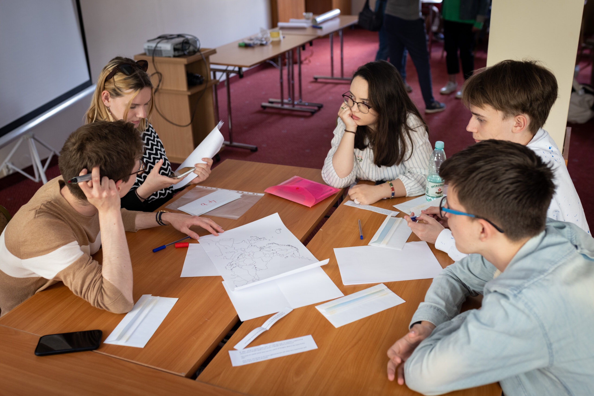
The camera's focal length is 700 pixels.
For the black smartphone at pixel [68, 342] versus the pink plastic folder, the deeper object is the pink plastic folder.
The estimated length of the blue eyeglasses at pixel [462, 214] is 0.16 meters.
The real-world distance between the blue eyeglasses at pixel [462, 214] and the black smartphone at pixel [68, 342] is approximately 0.99 meters.
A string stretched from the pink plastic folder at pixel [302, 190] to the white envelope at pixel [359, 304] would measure 0.67 meters.
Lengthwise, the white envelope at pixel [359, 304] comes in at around 0.20 meters.
